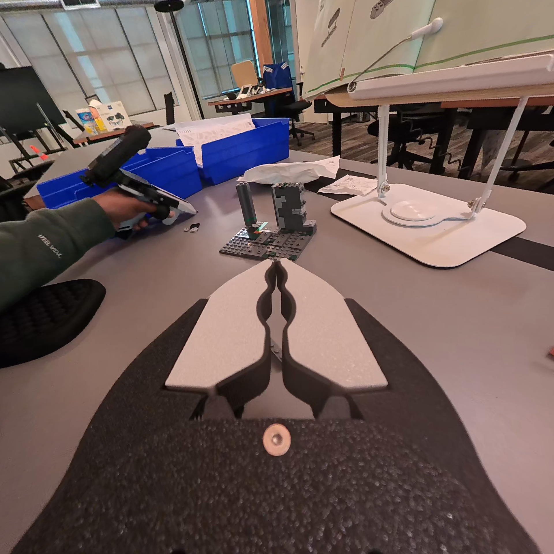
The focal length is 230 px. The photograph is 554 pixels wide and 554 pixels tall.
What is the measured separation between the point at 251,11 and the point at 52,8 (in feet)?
13.186

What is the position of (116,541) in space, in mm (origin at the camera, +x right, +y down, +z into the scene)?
(-26, 43, 37)

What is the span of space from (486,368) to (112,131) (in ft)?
10.622

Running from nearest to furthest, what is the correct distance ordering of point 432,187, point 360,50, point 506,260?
point 506,260 < point 360,50 < point 432,187

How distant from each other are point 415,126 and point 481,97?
1830mm

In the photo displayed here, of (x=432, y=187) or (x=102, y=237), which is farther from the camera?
(x=432, y=187)

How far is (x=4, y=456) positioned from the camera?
18.6cm

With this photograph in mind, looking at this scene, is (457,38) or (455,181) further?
(455,181)

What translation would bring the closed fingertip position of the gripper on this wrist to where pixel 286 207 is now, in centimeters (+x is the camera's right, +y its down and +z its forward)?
(1.5, -9.8, 21.0)

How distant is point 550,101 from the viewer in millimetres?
947

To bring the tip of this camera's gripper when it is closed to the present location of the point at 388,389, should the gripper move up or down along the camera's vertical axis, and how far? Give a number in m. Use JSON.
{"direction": "down", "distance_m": 0.039}

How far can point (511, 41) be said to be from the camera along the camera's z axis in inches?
7.69

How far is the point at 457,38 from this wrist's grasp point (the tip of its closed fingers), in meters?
0.290

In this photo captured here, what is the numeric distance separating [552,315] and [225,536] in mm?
300

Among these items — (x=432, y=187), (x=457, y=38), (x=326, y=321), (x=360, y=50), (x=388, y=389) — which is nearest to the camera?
(x=388, y=389)

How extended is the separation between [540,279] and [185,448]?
34.2cm

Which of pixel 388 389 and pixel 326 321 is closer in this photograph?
pixel 388 389

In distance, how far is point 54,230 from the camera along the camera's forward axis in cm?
32.6

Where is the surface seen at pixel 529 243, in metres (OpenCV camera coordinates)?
(0.300, -0.040, 0.275)

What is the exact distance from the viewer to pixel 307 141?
401.5cm

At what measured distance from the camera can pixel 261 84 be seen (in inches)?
115.89

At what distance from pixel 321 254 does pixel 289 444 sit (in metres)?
0.288

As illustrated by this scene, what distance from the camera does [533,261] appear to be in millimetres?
254

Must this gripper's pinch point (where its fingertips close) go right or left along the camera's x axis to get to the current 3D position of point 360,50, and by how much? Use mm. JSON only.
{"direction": "right", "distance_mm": 101}

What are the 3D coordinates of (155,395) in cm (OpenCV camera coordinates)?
(-3.2, 3.1, 6.1)

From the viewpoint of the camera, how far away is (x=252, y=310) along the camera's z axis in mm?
90

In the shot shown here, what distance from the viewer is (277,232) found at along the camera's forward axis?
14.80 inches
